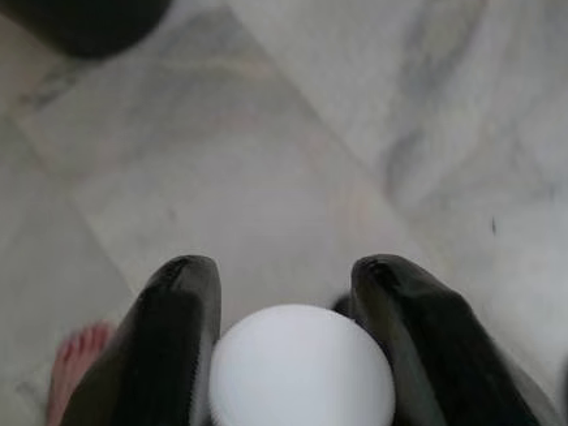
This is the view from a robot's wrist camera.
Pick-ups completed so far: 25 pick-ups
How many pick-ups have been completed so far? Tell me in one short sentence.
So far, 25 pick-ups have been completed.
Estimate how far from the lens the spot at pixel (483,46) is. [inches]
26.7
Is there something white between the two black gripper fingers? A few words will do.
Yes, a rounded white object.
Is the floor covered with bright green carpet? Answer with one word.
No
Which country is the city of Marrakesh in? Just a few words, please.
It's in Morocco
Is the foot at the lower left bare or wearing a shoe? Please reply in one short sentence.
The foot is bare.
Guess how far the spot at pixel (240,227) is from the lens. [inches]
26.2
